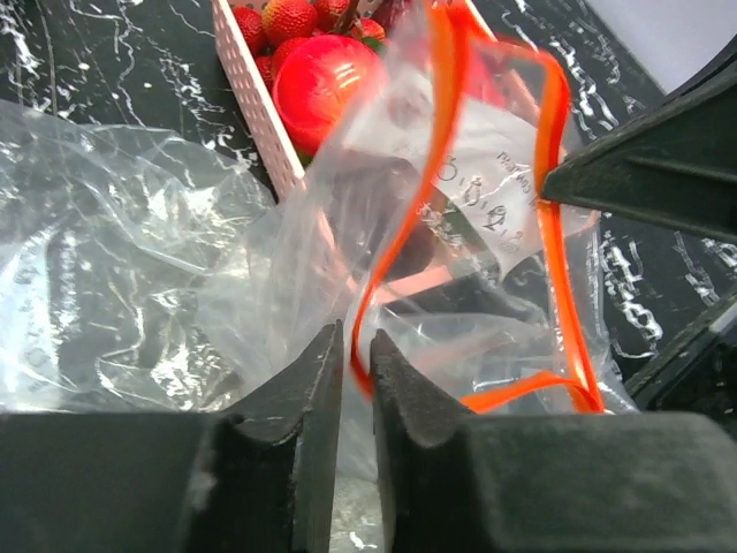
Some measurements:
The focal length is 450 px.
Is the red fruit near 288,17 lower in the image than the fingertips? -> No.
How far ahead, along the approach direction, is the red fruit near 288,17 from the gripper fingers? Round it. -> 11 in forward.
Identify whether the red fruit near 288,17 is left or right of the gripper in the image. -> That's left.
